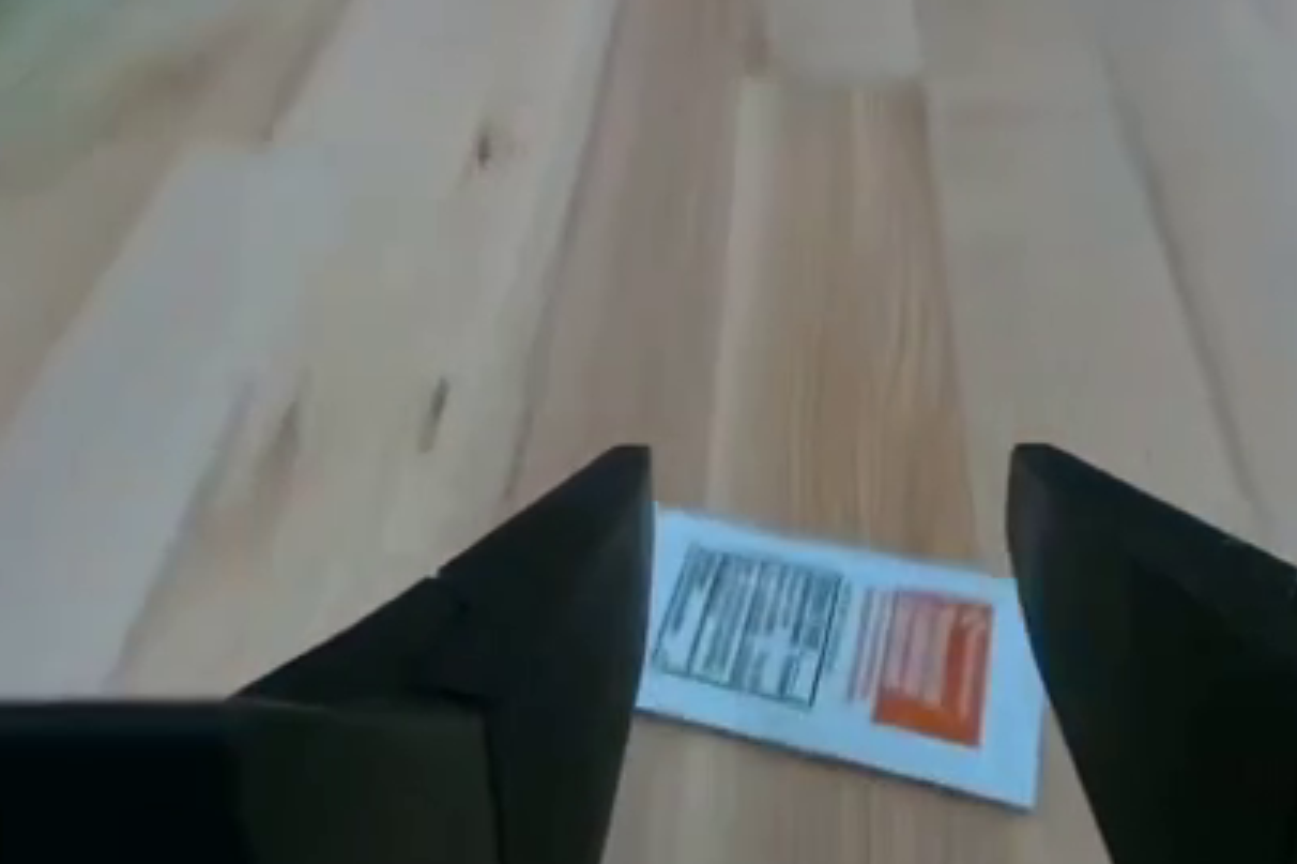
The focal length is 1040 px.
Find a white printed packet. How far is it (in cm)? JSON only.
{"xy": [839, 650], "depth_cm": 15.3}
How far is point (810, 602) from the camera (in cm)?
15.8
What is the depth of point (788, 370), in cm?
19.1
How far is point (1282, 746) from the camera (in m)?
0.06
